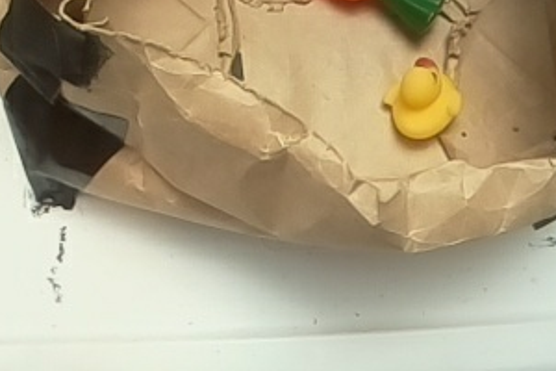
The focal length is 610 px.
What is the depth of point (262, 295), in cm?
29.8
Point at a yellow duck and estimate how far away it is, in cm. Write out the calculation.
Pixel: (425, 101)
Edges: (397, 128), (446, 78)
Span in the image = √((446 - 397)² + (128 - 78)²) = 70 px
Physical span ≈ 3.2 cm
Distance = focal length · physical span / span in the image = 610 · 3.2 / 70 = 27.9 cm
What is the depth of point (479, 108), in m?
0.30
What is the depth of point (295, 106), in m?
0.30
